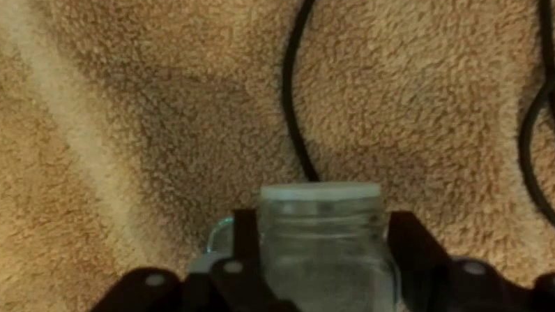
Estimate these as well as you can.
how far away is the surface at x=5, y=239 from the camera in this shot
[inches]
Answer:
7.4 in
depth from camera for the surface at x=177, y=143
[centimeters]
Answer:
18.9 cm
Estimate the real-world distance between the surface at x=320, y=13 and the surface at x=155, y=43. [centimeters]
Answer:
6.1 cm
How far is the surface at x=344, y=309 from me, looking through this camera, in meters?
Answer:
0.153 m
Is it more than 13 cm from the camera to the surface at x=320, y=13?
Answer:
Yes
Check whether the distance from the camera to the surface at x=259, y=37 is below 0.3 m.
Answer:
Yes
